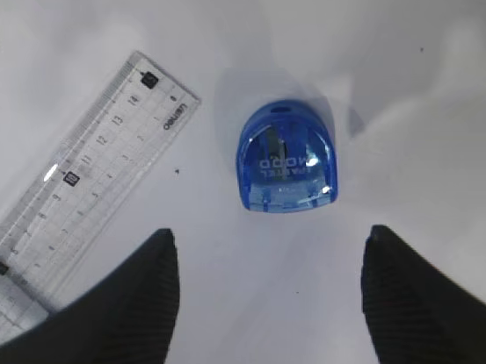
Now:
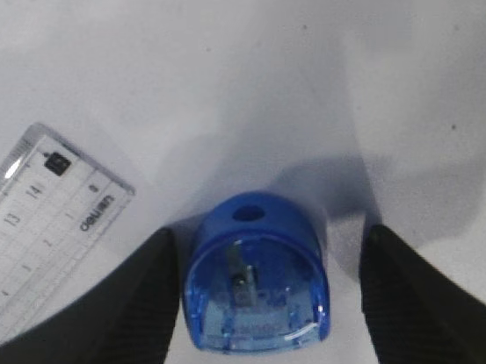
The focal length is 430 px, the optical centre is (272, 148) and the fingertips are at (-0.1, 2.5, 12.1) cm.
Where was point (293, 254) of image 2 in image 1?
[313, 137]
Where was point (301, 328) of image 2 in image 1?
[318, 193]
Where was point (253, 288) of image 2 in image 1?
[284, 162]
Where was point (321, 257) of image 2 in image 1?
[332, 144]
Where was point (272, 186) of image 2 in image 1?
[297, 96]
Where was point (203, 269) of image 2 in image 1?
[249, 148]
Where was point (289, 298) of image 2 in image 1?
[309, 173]
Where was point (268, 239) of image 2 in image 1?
[295, 122]
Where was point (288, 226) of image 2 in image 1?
[309, 117]
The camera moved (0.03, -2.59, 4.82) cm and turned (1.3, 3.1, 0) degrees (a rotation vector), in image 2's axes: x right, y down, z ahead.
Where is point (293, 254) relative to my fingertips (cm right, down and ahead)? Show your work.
Match in image 1: (313, 137)
Lens distortion: small
Corrected for the turn = (313, 137) rotated by (-1.3, -3.1, 0) degrees = (290, 147)
Parallax in y = 147 - 254 = -107 px
Pixels from centre = 147 - 148 = -1 px
Depth = (focal length * move down - pixels from centre * move ahead) / parallax = (430 * (-2.59) - (-1) * 4.82) / (-107) = (-1113.7 - (-4.82)) / (-107) = -1108.88 / (-107) = 10.4 cm
Right of the camera = (x - centre x) * depth / focal length = (293 - 272) * 10.4 / 430 = 0.5 cm
Down from the camera = (y - centre y) * depth / focal length = (254 - 148) * 10.4 / 430 = 2.6 cm
Offset = (right, down, depth) - fingertips = (0.5, 2.6, 10.4) - (-0.1, 2.5, 12.1) = (0.6, 0.1, -1.7) cm
Between the fingers? yes
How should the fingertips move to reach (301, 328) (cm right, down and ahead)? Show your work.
Match in image 1: (318, 193)
Lens distortion: small
Corrected for the turn = (318, 193) rotated by (-1.3, -3.1, 0) degrees = (295, 203)
Parallax in y = 203 - 328 = -125 px
Pixels from centre = 203 - 148 = 55 px
Depth = (focal length * move down - pixels from centre * move ahead) / parallax = (430 * (-2.59) - 55 * 4.82) / (-125) = (-1113.7 - 265.1) / (-125) = -1378.8 / (-125) = 11.0 cm
Right of the camera = (x - centre x) * depth / focal length = (301 - 272) * 11.0 / 430 = 0.7 cm
Down from the camera = (y - centre y) * depth / focal length = (328 - 148) * 11.0 / 430 = 4.6 cm
Offset = (right, down, depth) - fingertips = (0.7, 4.6, 11.0) - (-0.1, 2.5, 12.1) = (0.8, 2.1, -1.1) cm
Between the fingers? maybe
